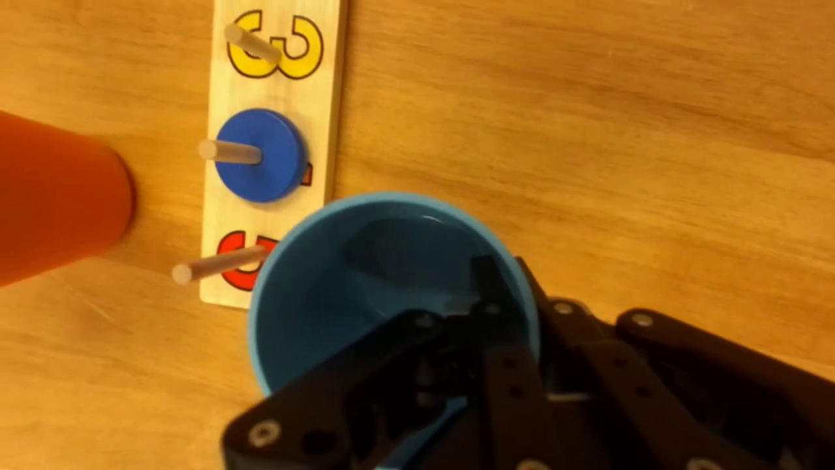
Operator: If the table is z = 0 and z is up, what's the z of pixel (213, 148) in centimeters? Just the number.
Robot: 5.3
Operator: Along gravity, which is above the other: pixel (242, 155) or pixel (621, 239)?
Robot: pixel (242, 155)
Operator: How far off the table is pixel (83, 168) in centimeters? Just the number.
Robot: 3.1
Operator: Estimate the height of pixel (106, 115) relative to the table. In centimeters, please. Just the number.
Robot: 0.0
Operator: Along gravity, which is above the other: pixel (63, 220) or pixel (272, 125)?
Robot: pixel (63, 220)
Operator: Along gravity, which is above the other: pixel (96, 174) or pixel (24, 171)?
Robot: pixel (24, 171)
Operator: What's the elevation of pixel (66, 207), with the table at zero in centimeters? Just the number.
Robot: 4.2
